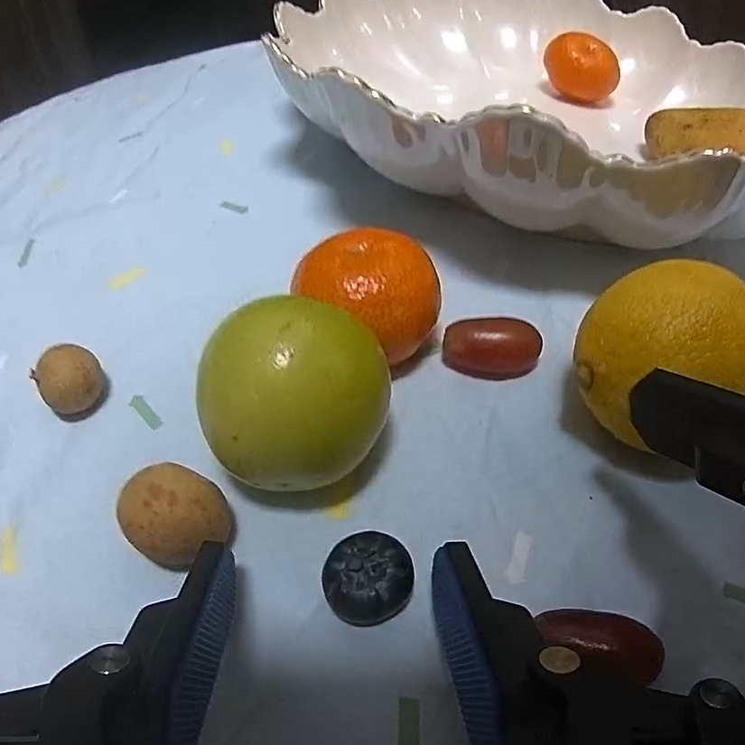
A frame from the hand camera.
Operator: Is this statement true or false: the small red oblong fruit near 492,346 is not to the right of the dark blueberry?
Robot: False.
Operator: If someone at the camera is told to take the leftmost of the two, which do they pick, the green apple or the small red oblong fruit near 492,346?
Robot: The green apple.
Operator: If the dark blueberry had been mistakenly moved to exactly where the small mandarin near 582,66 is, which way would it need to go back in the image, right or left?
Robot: Left.
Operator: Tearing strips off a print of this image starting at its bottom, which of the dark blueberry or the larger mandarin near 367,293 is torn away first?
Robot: The dark blueberry.
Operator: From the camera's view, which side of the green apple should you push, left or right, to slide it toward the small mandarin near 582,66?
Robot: Left.
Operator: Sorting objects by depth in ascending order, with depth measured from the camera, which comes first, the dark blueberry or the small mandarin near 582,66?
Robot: The dark blueberry.
